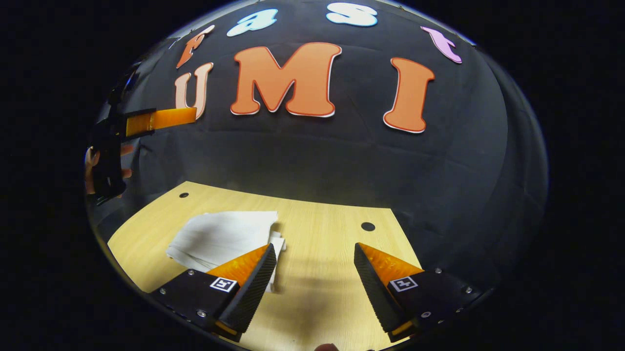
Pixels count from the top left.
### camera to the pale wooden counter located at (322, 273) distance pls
27.1 centimetres

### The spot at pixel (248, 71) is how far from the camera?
36.3 centimetres

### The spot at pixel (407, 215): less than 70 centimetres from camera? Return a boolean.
True

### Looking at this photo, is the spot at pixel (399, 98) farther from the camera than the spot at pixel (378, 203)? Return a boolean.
False

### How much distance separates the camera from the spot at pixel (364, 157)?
44.6 centimetres

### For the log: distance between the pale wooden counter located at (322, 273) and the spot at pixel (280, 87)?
55.6 centimetres

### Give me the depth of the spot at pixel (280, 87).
38.3 centimetres

